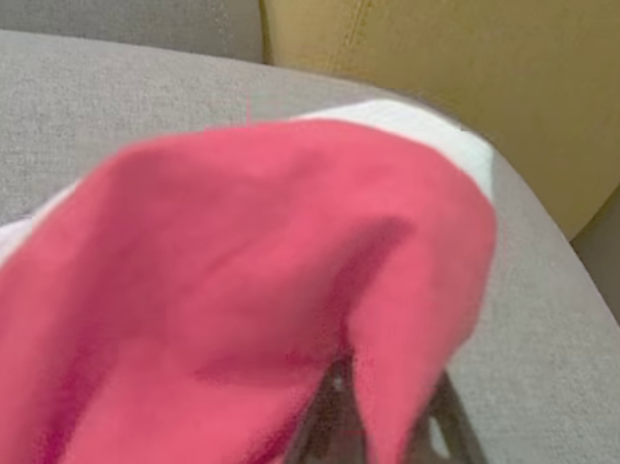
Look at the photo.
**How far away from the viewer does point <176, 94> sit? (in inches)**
11.3 in

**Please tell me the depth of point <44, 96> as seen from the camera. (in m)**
0.257 m

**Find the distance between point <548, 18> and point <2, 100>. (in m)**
0.301 m

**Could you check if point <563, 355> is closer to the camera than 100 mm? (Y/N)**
N

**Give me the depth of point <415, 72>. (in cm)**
41.6 cm

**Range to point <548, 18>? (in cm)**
39.8 cm

